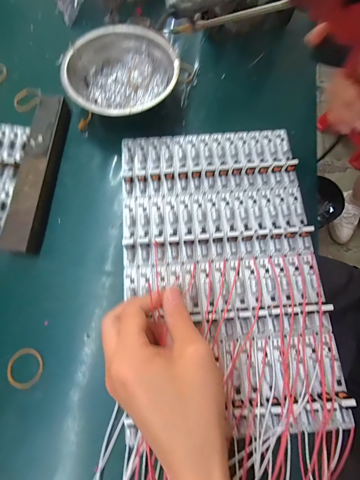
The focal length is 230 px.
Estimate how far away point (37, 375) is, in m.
0.207
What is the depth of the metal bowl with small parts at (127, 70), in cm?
27.2
